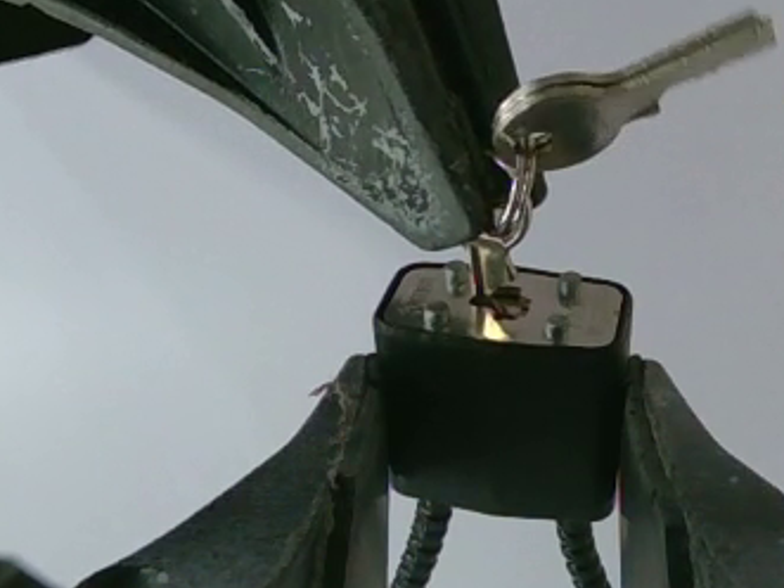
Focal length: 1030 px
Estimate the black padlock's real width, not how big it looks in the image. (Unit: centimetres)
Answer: About 3.2 centimeters across.
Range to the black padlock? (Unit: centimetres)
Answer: Roughly 12.9 centimeters from the viewpoint.
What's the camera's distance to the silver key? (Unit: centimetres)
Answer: I'd say 12.0 centimeters.
